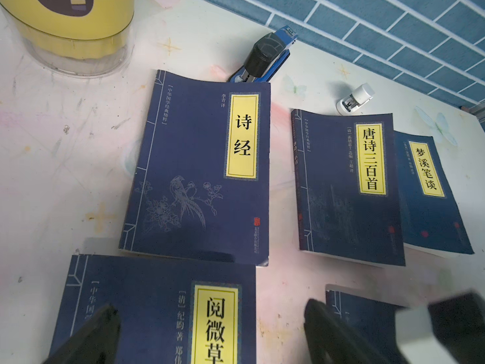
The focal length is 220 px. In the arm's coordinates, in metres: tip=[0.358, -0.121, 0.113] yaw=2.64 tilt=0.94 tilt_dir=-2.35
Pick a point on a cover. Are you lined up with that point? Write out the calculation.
Cover: pixel (198, 211)
Where the gripper would land if it went straight down: (177, 298)
Error right in the image ≈ 0.019 m
Error up in the image ≈ 0.066 m
Image right, in the arm's axes = (cos(yaw), sin(yaw)) = (cos(2.64), sin(2.64)) = (-0.877, 0.481)
Image up, in the arm's axes = (-sin(yaw), cos(yaw)) = (-0.481, -0.877)
Move = error right × image right + error up × image up = 0.019 × (-0.877, 0.481) + 0.066 × (-0.481, -0.877) = (-0.048, -0.049) m
New position = tip + move = (0.358, -0.121) + (-0.048, -0.049) = (0.310, -0.170) m
Distance to move = √((-0.048)² + (-0.049)²) = 0.069 m
Lined up (within 0.02 m)? 0.069 ≥ 0.02, so no
